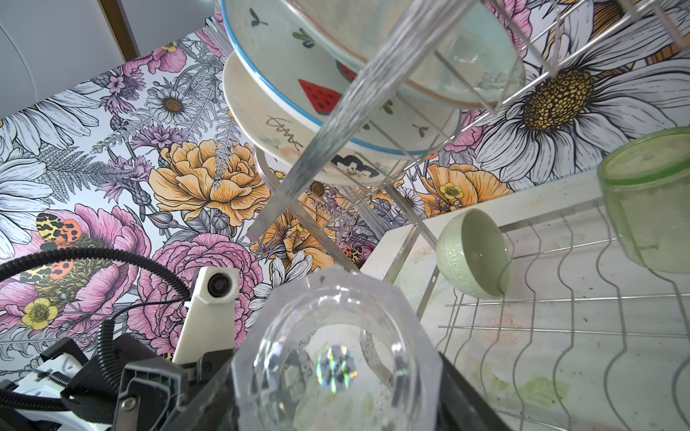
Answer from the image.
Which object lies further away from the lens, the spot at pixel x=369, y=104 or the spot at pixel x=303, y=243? The spot at pixel x=303, y=243
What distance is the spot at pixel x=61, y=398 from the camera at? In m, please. 0.202 m
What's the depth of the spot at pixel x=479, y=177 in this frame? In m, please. 0.609 m
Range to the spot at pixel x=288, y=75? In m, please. 0.165 m
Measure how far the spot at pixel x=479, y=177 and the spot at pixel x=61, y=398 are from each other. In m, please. 0.759 m
